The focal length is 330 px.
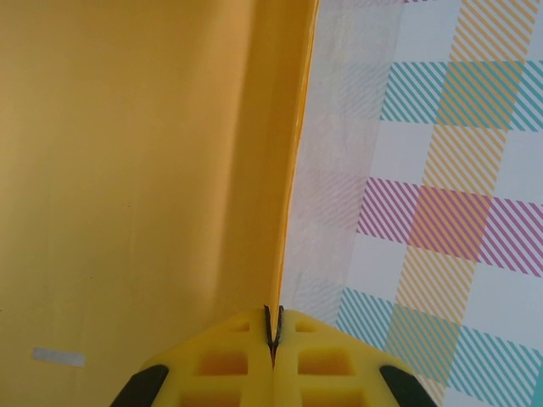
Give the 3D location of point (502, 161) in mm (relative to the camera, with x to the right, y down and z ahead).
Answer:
(303, -56, 426)

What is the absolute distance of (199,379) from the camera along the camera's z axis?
0.198 feet

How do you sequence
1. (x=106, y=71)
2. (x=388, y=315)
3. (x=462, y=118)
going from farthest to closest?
(x=388, y=315) > (x=462, y=118) > (x=106, y=71)

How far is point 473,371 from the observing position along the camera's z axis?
1.428 feet

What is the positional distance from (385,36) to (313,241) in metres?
0.298

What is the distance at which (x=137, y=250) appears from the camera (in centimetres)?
18.8

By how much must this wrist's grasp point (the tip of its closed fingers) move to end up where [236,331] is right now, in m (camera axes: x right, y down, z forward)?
(-0.009, -0.006, -0.016)

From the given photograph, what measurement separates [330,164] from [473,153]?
0.216m

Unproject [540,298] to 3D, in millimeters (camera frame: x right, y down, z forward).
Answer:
(333, 114, 403)

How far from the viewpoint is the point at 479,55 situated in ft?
1.451

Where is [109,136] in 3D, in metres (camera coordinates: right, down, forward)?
(-0.083, -0.036, 0.174)

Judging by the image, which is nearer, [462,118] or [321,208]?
[321,208]

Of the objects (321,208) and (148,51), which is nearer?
(148,51)

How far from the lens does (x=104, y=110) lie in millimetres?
171

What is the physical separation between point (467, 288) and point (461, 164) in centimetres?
16.8

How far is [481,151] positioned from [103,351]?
47.8 cm

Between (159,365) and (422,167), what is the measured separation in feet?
1.586

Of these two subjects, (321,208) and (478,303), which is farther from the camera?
(478,303)

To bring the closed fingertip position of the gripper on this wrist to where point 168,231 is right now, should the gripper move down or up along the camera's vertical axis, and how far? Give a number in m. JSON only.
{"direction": "up", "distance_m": 0.020}

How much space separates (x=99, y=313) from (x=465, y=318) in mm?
451

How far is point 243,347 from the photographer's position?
7.1cm

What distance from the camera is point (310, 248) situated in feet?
1.232

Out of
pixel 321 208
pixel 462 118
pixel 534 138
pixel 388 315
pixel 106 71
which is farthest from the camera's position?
pixel 388 315

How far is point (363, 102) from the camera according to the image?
1.407 feet

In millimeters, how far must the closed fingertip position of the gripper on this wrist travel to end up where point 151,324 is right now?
125

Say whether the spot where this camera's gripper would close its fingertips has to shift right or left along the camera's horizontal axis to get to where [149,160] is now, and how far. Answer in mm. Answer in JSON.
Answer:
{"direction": "left", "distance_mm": 67}

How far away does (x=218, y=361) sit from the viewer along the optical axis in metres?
0.071
